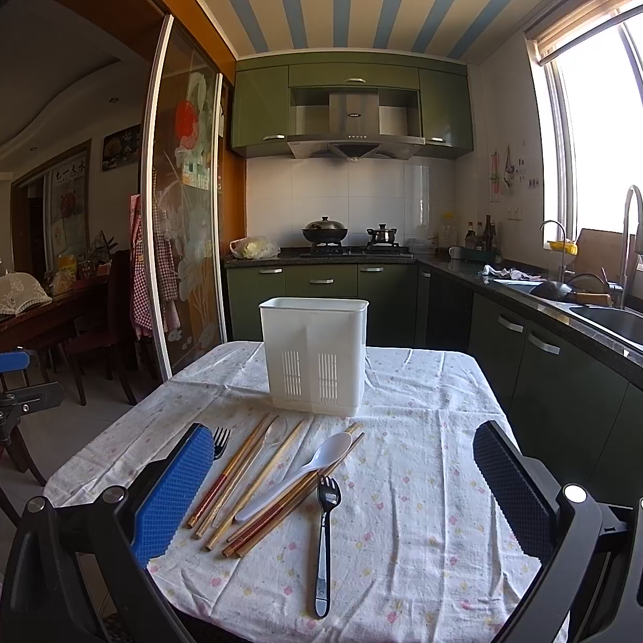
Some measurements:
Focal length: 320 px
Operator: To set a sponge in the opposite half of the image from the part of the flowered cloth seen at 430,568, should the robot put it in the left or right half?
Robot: left
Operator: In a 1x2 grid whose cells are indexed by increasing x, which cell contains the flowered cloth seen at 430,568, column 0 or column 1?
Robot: column 1
